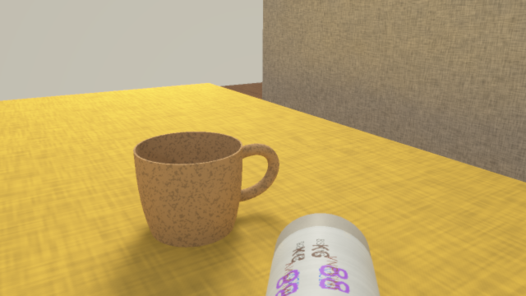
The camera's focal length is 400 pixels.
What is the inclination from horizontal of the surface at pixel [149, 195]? 86°.
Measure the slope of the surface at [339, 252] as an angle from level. 14°.
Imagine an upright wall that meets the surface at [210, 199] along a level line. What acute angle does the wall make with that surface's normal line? 86°.
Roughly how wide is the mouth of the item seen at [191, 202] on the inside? 7.9 centimetres.
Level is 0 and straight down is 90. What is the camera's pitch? 18°.
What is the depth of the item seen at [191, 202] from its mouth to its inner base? 6.2 centimetres.
